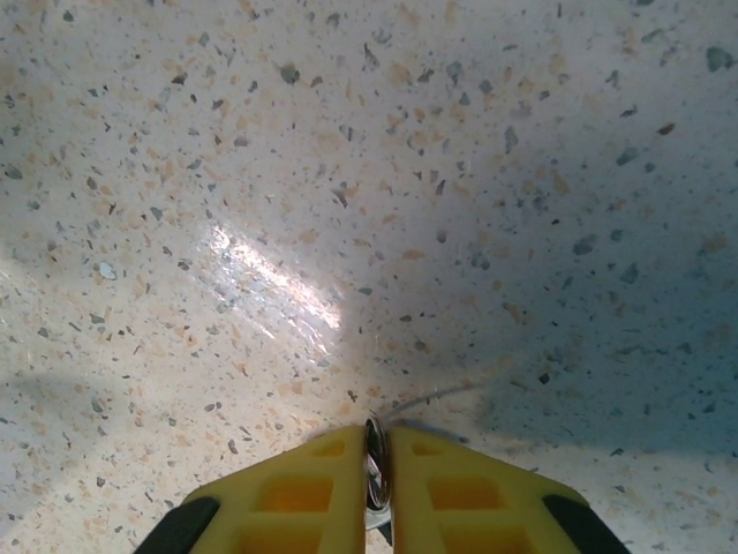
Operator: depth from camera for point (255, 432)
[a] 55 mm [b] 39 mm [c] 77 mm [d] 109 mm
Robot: [d]
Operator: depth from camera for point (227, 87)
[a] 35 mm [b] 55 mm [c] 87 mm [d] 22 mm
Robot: [c]
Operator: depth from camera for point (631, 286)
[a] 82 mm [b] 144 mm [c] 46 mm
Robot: [a]
